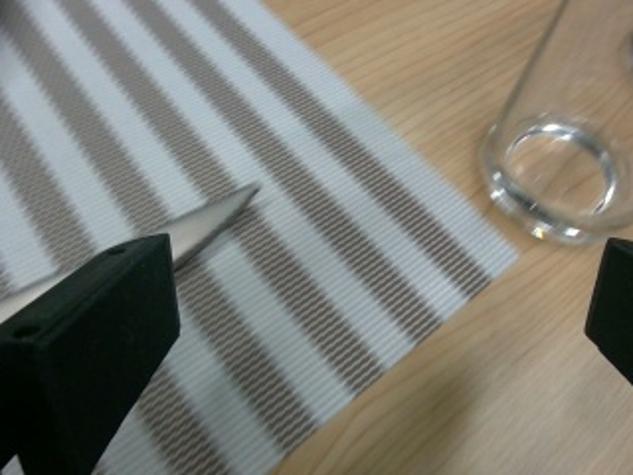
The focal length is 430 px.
Q: What's the range from the camera to the spot at (432, 438)?
[A] 20 cm
[B] 65 cm
[C] 36 cm
[D] 11 cm
A: [D] 11 cm
Q: Going by depth from the camera, is the spot at (198, 40) the nearer one relative to the spot at (244, 264)?
[A] No
[B] Yes
A: [A] No
Q: At what distance from the camera does the spot at (14, 351) appear?
[A] 10 cm
[B] 5 cm
A: [B] 5 cm
Q: Distance of the spot at (8, 212) from the lens?
[A] 7 cm
[B] 13 cm
A: [B] 13 cm
Q: Judging from the image, how far is the spot at (432, 438) from the spot at (244, 264)?
[A] 7 cm
[B] 4 cm
A: [A] 7 cm
